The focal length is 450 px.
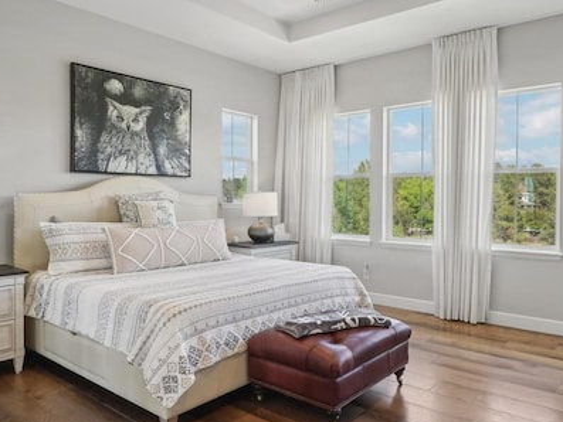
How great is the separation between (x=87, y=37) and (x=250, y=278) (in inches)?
108

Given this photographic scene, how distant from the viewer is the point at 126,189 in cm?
445

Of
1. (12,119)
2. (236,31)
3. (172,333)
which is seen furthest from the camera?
(236,31)

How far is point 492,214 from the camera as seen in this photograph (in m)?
4.23

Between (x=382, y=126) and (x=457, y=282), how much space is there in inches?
77.6

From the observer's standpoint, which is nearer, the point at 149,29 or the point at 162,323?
the point at 162,323

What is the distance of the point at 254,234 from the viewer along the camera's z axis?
526cm

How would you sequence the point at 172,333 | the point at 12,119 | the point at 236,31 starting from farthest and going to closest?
the point at 236,31, the point at 12,119, the point at 172,333

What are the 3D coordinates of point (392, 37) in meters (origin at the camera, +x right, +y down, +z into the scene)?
(1.15, -1.81, 4.53)

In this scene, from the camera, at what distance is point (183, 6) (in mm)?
4048

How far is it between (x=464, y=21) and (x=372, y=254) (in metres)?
2.69

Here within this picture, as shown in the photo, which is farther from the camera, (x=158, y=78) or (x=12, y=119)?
(x=158, y=78)

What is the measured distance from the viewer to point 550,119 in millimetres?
3924

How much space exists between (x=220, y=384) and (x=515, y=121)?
3.57 meters

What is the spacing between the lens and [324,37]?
4631 millimetres

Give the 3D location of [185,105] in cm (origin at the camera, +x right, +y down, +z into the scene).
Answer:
(-101, -114, 498)

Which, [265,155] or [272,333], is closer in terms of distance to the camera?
[272,333]

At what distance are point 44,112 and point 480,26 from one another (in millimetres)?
3999

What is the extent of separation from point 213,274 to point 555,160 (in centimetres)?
321

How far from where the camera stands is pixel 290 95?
5.93 metres

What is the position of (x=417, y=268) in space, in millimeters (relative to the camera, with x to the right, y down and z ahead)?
(1509, 632, 4841)

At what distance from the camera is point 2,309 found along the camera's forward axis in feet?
11.1

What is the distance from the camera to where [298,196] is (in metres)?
5.83
